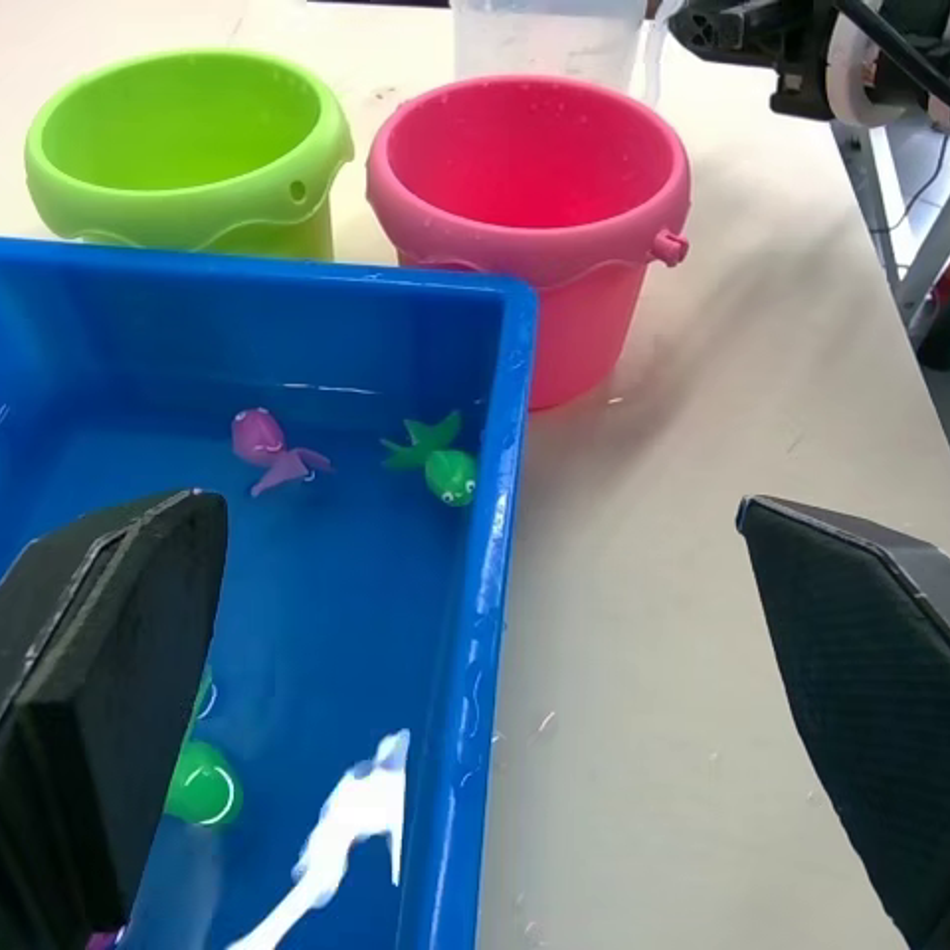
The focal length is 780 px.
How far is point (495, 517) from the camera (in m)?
0.19
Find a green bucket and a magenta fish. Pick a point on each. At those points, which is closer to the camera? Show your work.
Green bucket: pixel (224, 113), depth ≈ 31.9 cm
Magenta fish: pixel (256, 434), depth ≈ 27.1 cm
Depths: 27.1 < 31.9
Answer: magenta fish
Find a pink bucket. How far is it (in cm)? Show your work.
Location: (541, 179)
Edges: (438, 89), (635, 303)
Size in the image = √((635 - 438)² + (303 - 89)²) = 291 px
Real size ≈ 11.2 cm
Depth = focal length × real size / size in the image = 780 × 11.2 / 291 = 30.0 cm
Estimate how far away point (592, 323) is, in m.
0.27
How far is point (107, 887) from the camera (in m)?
0.07
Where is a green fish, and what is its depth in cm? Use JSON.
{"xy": [450, 470], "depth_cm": 25.0}
